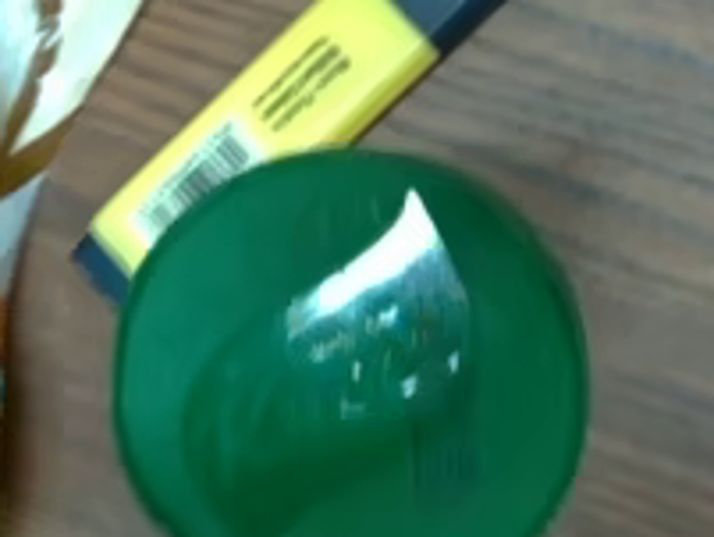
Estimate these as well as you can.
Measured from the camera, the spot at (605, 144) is 23.1 cm away.
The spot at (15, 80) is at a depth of 23.6 cm.
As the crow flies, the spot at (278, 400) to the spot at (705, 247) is 10.9 cm.
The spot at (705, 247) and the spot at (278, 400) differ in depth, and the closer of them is the spot at (278, 400).
